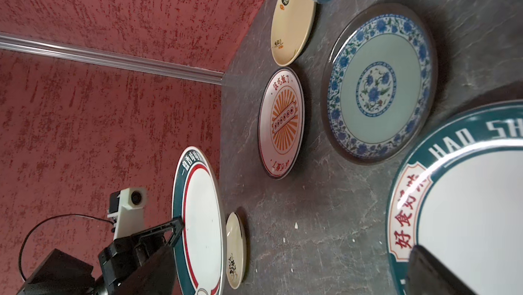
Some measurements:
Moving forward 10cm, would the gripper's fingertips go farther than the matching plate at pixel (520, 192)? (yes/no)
Yes.
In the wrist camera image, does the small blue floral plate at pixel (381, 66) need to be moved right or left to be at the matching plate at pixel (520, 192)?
Right.
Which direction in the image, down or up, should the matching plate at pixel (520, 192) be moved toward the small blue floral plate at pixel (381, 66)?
Up.
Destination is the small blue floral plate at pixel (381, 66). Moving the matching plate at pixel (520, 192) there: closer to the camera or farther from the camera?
Farther.
